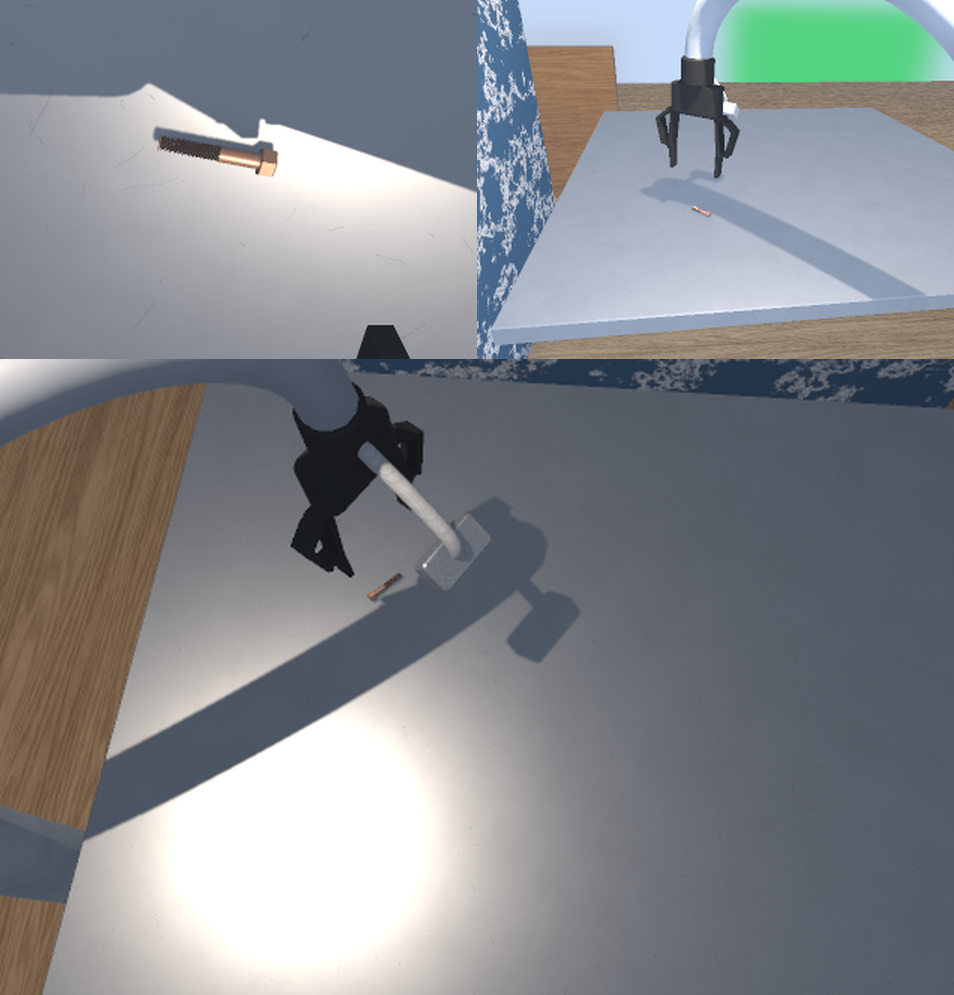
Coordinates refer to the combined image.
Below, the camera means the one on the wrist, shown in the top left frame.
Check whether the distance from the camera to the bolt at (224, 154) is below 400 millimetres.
yes

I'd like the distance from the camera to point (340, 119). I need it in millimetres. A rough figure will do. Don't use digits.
one hundred eighty-nine millimetres

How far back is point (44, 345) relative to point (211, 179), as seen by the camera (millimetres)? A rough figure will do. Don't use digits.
forty-seven millimetres

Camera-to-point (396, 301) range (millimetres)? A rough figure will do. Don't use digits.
two hundred thirty-nine millimetres

